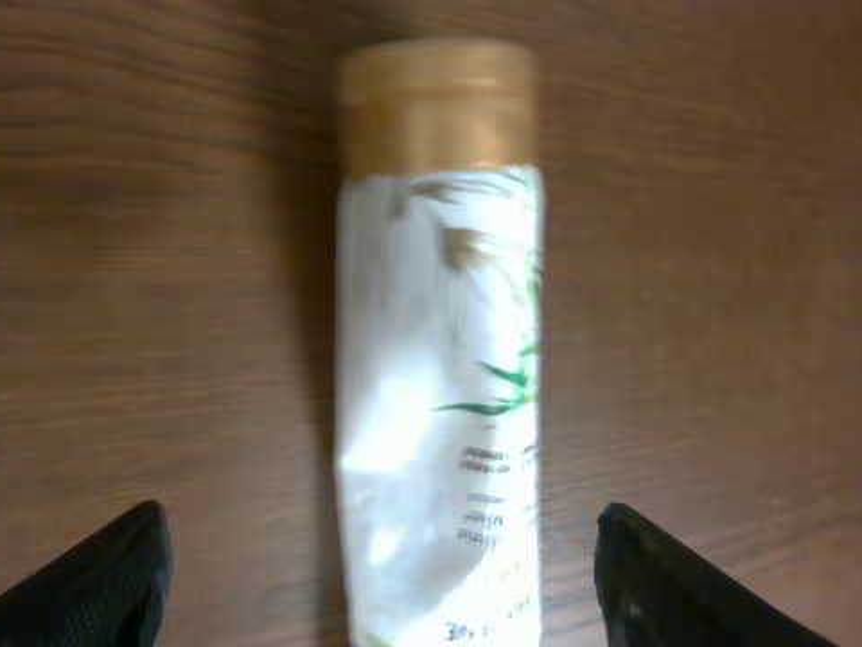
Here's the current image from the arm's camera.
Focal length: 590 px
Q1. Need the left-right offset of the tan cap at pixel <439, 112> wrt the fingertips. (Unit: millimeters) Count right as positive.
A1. 14

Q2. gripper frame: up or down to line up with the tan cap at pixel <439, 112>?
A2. up

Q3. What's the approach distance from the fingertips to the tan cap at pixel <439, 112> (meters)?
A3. 0.073

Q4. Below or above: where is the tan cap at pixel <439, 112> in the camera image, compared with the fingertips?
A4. above

